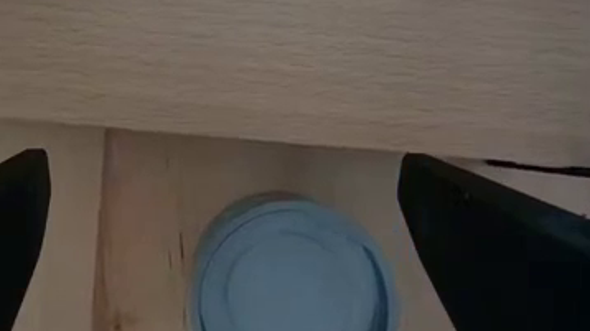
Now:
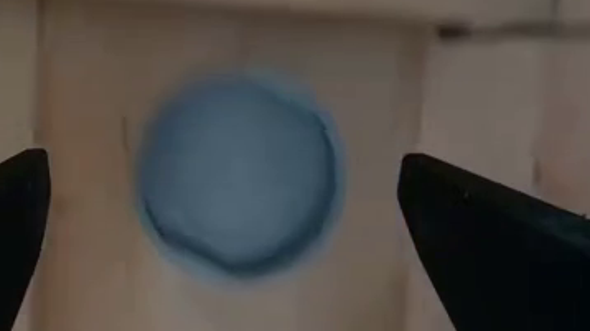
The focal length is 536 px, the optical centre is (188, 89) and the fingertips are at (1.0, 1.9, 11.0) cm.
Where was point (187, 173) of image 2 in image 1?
[242, 297]
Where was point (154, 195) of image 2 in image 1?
[208, 316]
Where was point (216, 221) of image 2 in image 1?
out of view
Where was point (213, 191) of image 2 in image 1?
[268, 315]
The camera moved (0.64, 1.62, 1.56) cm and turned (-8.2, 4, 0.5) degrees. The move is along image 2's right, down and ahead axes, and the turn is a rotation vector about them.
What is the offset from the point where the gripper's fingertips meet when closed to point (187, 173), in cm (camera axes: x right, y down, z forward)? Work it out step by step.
In image 1: (242, 297)
Lens distortion: small
Corrected for the turn = (242, 297) rotated by (8.2, -4, -0.5) degrees = (204, 212)
Parallax in y = 212 - 173 = 39 px
Pixels from centre = 212 - 89 = 123 px
Depth = (focal length * move down - pixels from centre * move ahead) / parallax = (536 * 1.62 - 123 * 1.56) / 39 = (868.32 - 191.88) / 39 = 676.44 / 39 = 17.3 cm
Right of the camera = (x - centre x) * depth / focal length = (187 - 188) * 17.3 / 536 = 0.0 cm
Down from the camera = (y - centre y) * depth / focal length = (173 - 89) * 17.3 / 536 = 2.7 cm
From the fingertips = (right, down, depth) - fingertips = (0.0, 2.7, 17.3) - (1.0, 1.9, 11.0) = (-1.0, 0.8, 6.3) cm
If I closed now, would that point be between the fingertips? no
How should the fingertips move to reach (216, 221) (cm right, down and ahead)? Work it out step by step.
In image 1: out of view, so can't triangulate
Depth ~ 16.9 cm
Right of the camera = (x - centre x) * depth / focal length = (216 - 188) * 16.9 / 536 = 0.9 cm
Down from the camera = (y - centre y) * depth / focal length = (221 - 89) * 16.9 / 536 = 4.2 cm
From the fingertips = (right, down, depth) - fingertips = (0.9, 4.2, 16.9) - (1.0, 1.9, 11.0) = (-0.1, 2.3, 5.9) cm
If I closed now, would that point be between the fingertips? no
